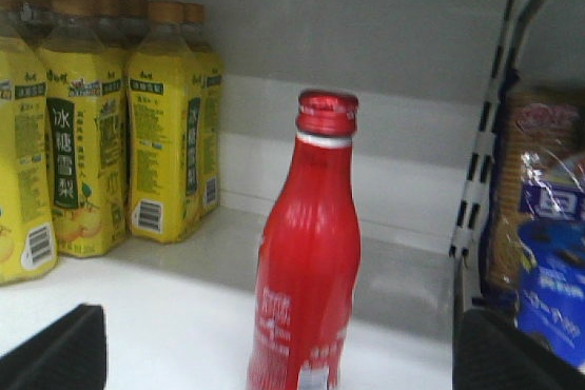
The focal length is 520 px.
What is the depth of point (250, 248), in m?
0.510
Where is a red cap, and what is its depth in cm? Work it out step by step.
Position in the image: (327, 114)
Edge pixels: (300, 109), (355, 117)
Apparent size = √((355 - 300)² + (117 - 109)²) = 56 px
Physical size ≈ 2.5 cm
Depth = focal length × physical size / apparent size = 520 × 2.5 / 56 = 23.2 cm
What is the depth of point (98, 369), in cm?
11.0
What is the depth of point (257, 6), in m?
0.523
